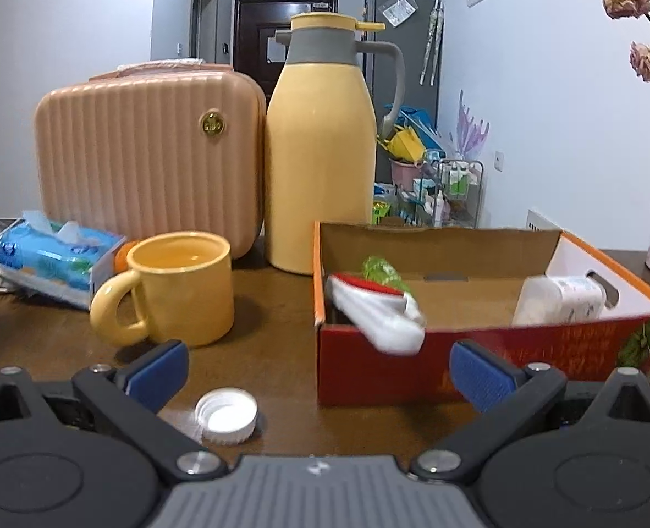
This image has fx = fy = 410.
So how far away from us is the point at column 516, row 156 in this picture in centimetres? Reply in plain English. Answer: Estimated at 161.9 centimetres.
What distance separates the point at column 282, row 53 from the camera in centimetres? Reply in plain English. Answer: 422.2 centimetres.
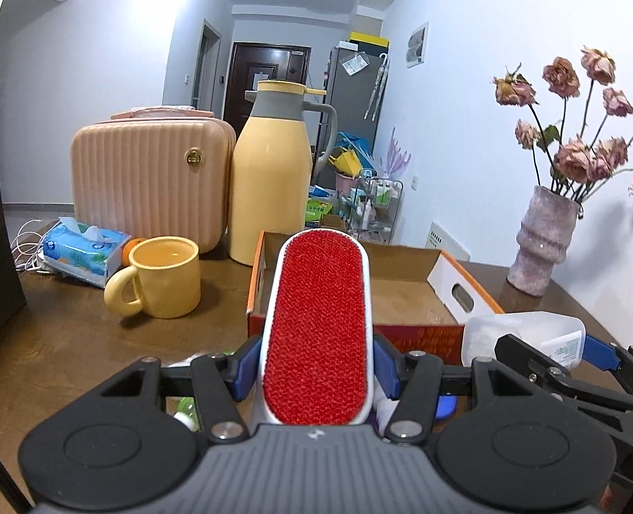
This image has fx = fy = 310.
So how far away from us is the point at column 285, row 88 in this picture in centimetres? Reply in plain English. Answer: Estimated at 43.1 centimetres.
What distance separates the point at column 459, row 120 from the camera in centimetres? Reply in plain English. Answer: 134.0 centimetres.
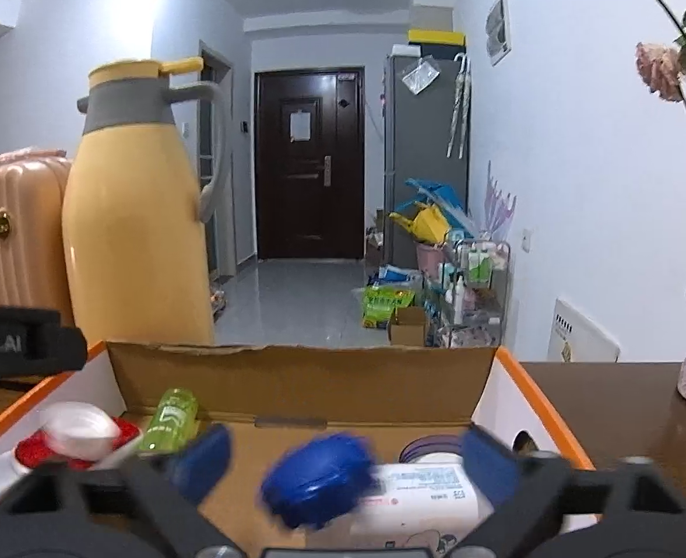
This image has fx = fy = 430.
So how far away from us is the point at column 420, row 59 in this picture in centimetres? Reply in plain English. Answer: Estimated at 262.1 centimetres.
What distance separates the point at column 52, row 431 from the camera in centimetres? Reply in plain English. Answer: 18.0 centimetres.
